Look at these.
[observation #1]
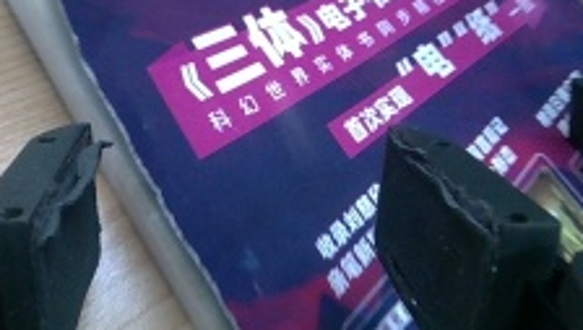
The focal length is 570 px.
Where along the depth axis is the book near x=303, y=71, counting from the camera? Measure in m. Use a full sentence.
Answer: By my estimate, the book near x=303, y=71 is 0.147 m from the camera.
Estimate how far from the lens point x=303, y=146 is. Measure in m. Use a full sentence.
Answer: Point x=303, y=146 is at a depth of 0.134 m.
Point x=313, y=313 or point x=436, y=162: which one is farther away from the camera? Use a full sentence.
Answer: Of point x=313, y=313 and point x=436, y=162, the one farther from the camera is point x=313, y=313.
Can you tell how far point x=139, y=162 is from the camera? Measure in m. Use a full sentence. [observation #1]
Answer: The camera sees point x=139, y=162 at a depth of 0.110 m.
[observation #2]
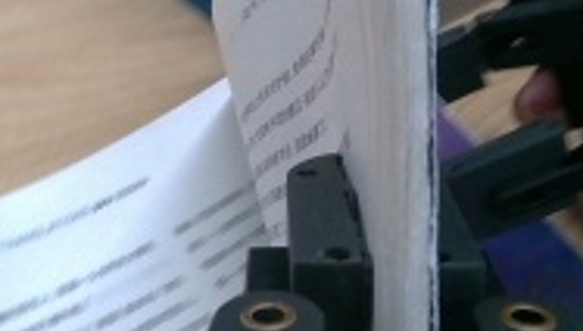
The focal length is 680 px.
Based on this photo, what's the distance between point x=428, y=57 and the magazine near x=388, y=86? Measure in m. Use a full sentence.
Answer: The vector from point x=428, y=57 to the magazine near x=388, y=86 has a length of 0.007 m.
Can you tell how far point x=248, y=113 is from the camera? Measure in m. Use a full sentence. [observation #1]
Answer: The range from the camera to point x=248, y=113 is 0.131 m.
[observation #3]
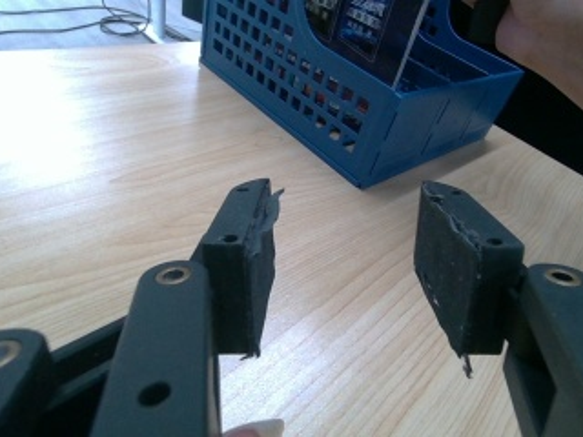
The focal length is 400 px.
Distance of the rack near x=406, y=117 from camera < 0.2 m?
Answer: no
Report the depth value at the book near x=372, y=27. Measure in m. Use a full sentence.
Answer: The distance between the lens and the book near x=372, y=27 is 0.316 m.
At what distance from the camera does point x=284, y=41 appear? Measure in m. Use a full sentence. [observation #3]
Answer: The z-distance from the camera to point x=284, y=41 is 0.352 m.
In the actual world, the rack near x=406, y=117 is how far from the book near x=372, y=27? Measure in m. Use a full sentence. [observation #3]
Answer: The distance separating the rack near x=406, y=117 and the book near x=372, y=27 is roughly 0.079 m.
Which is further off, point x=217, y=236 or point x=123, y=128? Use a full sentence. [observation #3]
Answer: Depth comparison of point x=217, y=236 and point x=123, y=128: the farther is point x=123, y=128.
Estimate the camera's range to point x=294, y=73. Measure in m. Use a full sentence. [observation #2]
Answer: Measured from the camera, point x=294, y=73 is 0.136 m away.
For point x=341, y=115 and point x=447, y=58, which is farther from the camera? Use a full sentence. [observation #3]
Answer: Measured from the camera, the farther of point x=341, y=115 and point x=447, y=58 is point x=447, y=58.
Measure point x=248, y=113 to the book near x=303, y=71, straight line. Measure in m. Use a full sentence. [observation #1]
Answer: A straight line from point x=248, y=113 to the book near x=303, y=71 would be 0.023 m long.
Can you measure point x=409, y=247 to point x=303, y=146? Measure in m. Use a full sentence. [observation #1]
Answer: A string stretched from point x=409, y=247 to point x=303, y=146 would measure 0.045 m.
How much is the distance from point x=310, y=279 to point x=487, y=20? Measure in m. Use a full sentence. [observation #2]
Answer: A straight line from point x=310, y=279 to point x=487, y=20 would be 0.185 m long.
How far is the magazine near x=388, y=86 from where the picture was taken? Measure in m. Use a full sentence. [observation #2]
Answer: Looking through the camera, the magazine near x=388, y=86 is about 0.084 m away.
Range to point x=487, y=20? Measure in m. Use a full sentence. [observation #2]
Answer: The camera is separated from point x=487, y=20 by 0.243 m.
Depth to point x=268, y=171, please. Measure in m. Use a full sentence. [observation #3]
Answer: Relative to the camera, point x=268, y=171 sits at a depth of 0.329 m.
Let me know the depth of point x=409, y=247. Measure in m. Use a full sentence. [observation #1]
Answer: Looking through the camera, point x=409, y=247 is about 0.096 m away.
